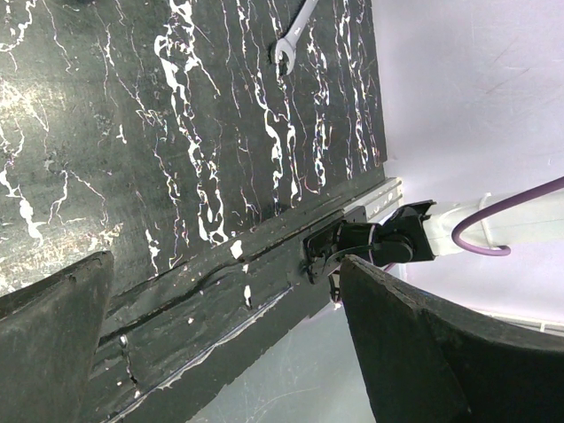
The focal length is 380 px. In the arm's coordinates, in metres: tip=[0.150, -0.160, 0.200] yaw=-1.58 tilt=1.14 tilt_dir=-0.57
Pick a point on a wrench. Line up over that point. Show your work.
Wrench: at (285, 43)
Where the gripper would land: (29, 238)
Gap right in the image ≈ 0.312 m
Gap up in the image ≈ 0.241 m
Image right, in the arm's axes = (cos(yaw), sin(yaw)) = (cos(-1.58), sin(-1.58)) = (-0.009, -1.000)
Image up, in the arm's axes = (-sin(yaw), cos(yaw)) = (1.000, -0.009)
Move = gap right × image right + gap up × image up = 0.312 × (-0.009, -1.000) + 0.241 × (1.000, -0.009) = (0.238, -0.314) m
Target = tip + move = (0.150, -0.160) + (0.238, -0.314) = (0.388, -0.474) m
Length of the move = √(0.238² + (-0.314)²) = 0.394 m
Lined up before moving (within 0.02 m)? 0.394 ≥ 0.02, so no
